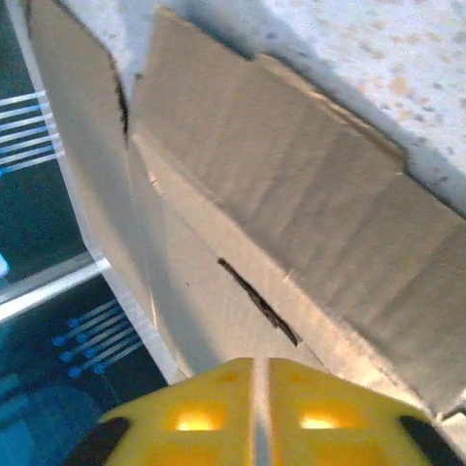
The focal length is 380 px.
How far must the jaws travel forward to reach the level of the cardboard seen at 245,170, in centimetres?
~6.0 centimetres

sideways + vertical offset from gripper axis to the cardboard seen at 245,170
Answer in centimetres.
0.5 centimetres to the left / 3.5 centimetres up

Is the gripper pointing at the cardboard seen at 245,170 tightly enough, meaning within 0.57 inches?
nope

